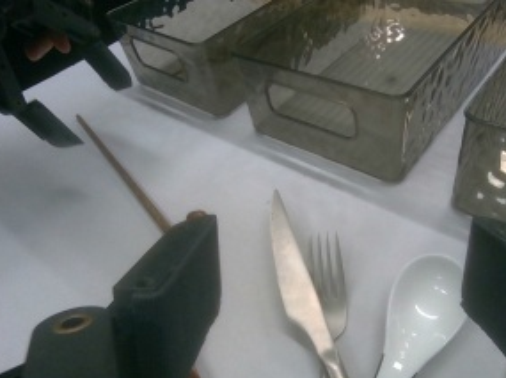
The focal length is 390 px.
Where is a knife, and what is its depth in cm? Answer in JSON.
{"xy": [295, 283], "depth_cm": 22.9}
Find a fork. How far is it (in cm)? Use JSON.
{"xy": [327, 263], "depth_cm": 25.3}
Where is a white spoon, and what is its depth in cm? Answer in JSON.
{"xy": [425, 318], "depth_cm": 20.7}
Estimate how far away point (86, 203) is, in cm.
32.4
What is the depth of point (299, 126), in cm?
31.1
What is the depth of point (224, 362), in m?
0.22
